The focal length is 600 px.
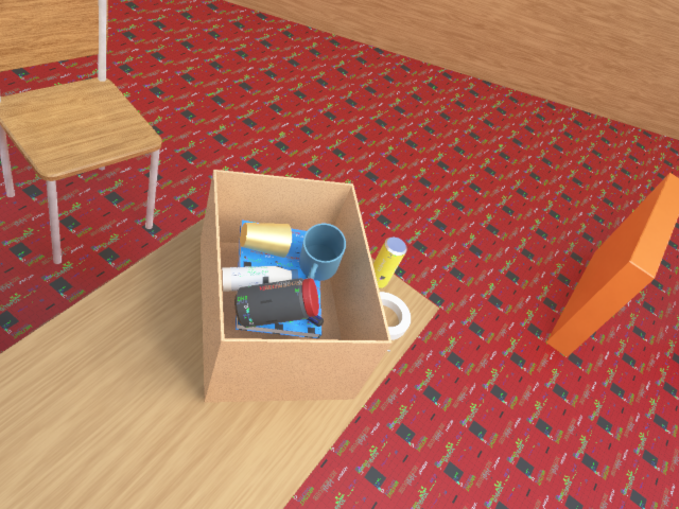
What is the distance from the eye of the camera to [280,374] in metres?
1.094

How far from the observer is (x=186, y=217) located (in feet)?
8.471

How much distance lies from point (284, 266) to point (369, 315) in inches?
8.19

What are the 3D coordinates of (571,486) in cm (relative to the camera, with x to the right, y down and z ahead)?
(88.3, 88.4, 229.2)

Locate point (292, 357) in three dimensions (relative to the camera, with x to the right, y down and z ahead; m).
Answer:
(-0.083, 0.181, 1.052)

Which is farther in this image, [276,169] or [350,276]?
[276,169]

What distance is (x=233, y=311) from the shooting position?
127.5 cm

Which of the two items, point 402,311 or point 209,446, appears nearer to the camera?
point 209,446

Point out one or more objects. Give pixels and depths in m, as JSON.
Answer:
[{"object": "cup", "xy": [266, 238], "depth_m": 1.183}, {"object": "jar", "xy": [277, 302], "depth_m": 1.068}, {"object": "bottle", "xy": [254, 276], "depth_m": 1.153}, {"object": "mug", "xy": [321, 248], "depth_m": 1.268}]

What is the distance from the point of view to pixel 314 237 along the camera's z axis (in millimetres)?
1227

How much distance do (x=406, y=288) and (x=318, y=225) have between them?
14.91 inches

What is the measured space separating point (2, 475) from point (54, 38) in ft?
5.209

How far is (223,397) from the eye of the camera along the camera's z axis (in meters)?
1.127

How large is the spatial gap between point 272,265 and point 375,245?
1610 millimetres

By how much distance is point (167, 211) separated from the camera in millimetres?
2574

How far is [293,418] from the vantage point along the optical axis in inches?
45.79

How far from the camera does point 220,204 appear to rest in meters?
1.288

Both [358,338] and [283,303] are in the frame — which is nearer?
[283,303]
